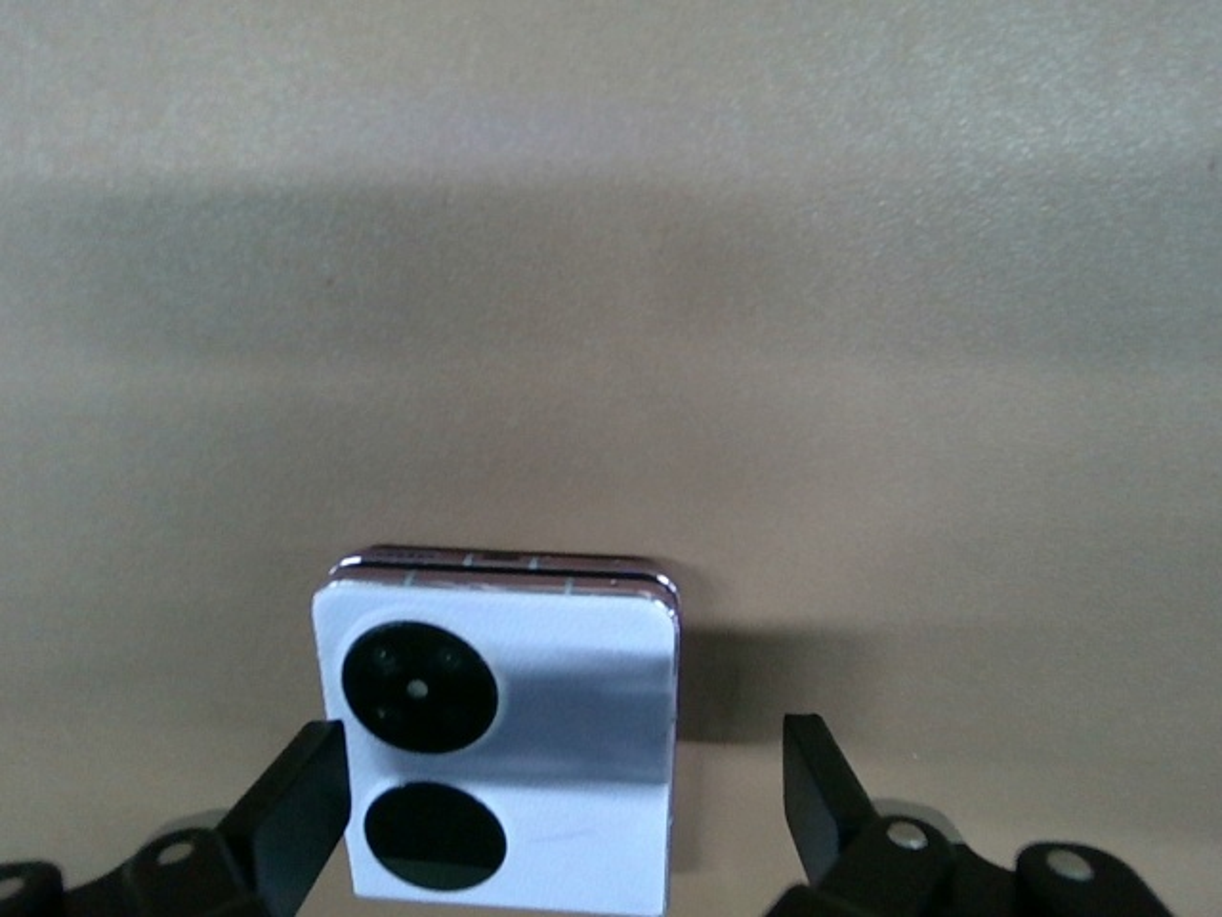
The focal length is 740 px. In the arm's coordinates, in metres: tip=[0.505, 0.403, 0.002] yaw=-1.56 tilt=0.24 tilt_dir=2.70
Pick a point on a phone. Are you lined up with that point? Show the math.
Phone: at (503, 744)
Going straight down, the gripper lands at: (566, 730)
Gap right in the picture ≈ -0.010 m
Gap up in the picture ≈ 0.008 m
Picture right, in the arm's axes = (cos(yaw), sin(yaw)) = (cos(-1.56), sin(-1.56)) = (0.011, -1.000)
Picture up, in the arm's axes = (-sin(yaw), cos(yaw)) = (1.000, 0.011)
Move = gap right × picture right + gap up × picture up = -0.010 × (0.011, -1.000) + 0.008 × (1.000, 0.011) = (0.008, 0.010) m
Target = tip + move = (0.505, 0.403) + (0.008, 0.010) = (0.513, 0.413) m
Distance to move = √(0.008² + 0.010²) = 0.013 m
Lined up (within 0.02 m)? 0.013 < 0.02, so yes
